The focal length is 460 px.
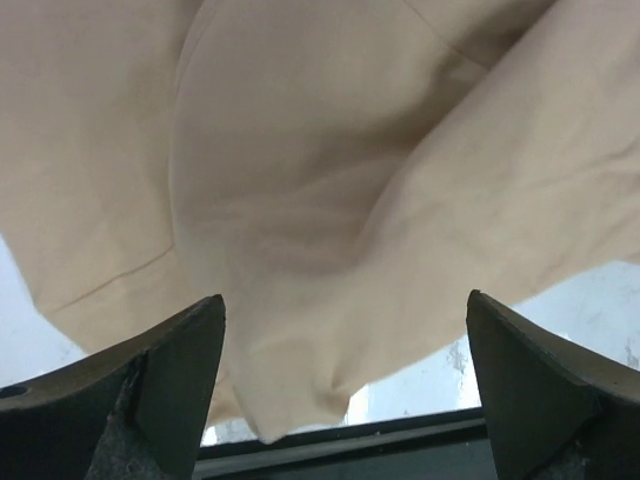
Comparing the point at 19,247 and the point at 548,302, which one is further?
the point at 548,302

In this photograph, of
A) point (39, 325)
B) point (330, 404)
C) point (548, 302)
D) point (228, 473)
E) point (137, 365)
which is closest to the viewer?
point (137, 365)

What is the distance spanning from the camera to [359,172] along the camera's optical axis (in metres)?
0.210

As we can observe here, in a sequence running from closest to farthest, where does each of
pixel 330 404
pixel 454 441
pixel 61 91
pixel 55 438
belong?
pixel 55 438 < pixel 61 91 < pixel 330 404 < pixel 454 441

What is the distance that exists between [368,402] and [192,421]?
235 mm

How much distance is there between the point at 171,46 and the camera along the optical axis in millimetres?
202

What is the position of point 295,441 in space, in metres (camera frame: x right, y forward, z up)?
(-0.018, 0.338, -0.149)

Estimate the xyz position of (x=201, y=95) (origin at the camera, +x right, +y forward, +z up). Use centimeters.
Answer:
(-5.1, 20.2, 6.2)

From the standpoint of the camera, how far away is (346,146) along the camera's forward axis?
208 mm

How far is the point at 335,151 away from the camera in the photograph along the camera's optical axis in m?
0.209

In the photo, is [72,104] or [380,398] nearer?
[72,104]

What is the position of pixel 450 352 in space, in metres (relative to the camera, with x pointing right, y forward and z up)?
(0.092, 0.318, -0.079)

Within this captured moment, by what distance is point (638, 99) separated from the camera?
7.88 inches

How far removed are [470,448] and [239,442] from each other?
0.627 feet

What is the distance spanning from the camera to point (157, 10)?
195 mm

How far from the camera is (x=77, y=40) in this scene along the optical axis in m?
0.196

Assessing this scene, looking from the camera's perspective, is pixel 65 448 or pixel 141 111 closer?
pixel 65 448

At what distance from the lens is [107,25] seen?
7.67 inches

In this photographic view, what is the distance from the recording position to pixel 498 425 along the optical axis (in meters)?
0.111

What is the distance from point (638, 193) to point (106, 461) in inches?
10.06

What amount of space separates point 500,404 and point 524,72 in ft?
0.468

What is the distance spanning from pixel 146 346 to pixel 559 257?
219 millimetres

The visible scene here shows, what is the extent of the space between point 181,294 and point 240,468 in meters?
0.163
